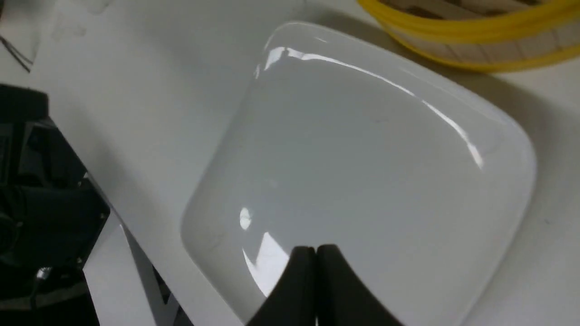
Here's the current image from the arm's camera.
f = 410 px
The actual distance between the plate at pixel <362, 159> and the spot at <7, 51> is close to 78.5 centimeters.
From the viewpoint of this photo, the spot at <464, 93> is 27.4 centimeters away.
Subtracting the depth of the spot at <465, 52> from that of the plate at pixel <362, 159> gives 6.4 centimeters.
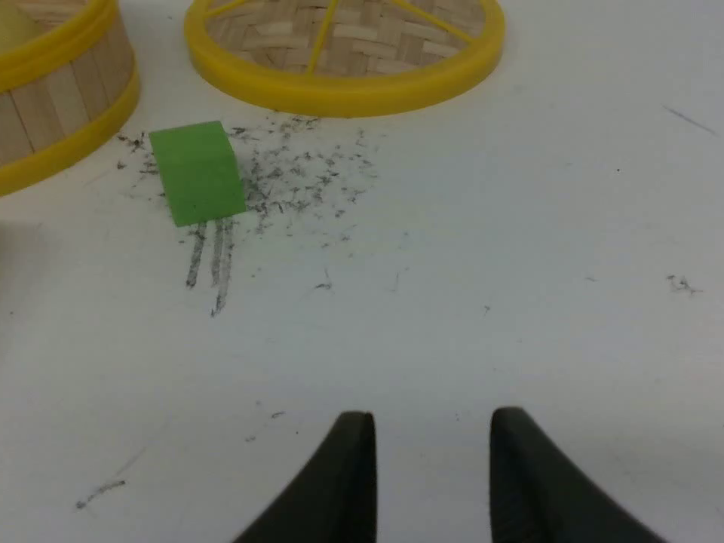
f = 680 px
The actual distance between the spot at <271, 463> and the steamer wall at pixel <20, 98> is close to 22.1 centimeters.
From the viewpoint of this photo, the steamer wall at pixel <20, 98> is 33.2 centimeters away.
Subtracting the depth of the spot at <271, 463> from that of the spot at <491, 185> gives 11.1 centimeters.
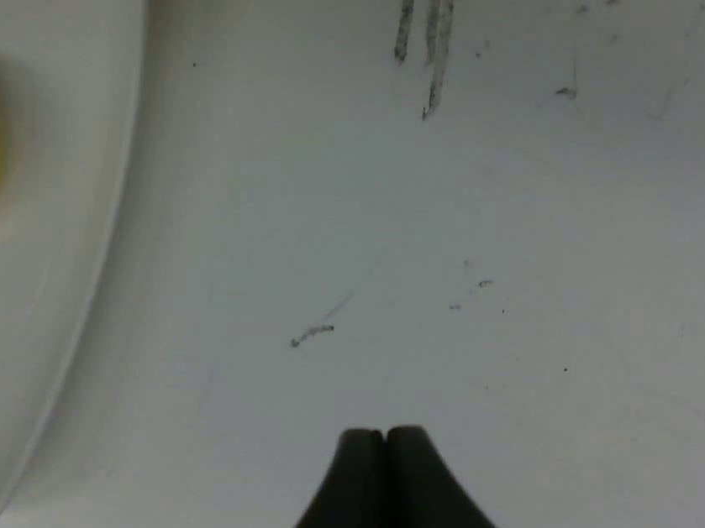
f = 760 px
The actual distance between the spot at <64, 488> and the spot at <618, 318> is close to 20.2 centimeters.
From the viewpoint of this photo, the spot at <343, 278> is 26.5 centimeters away.
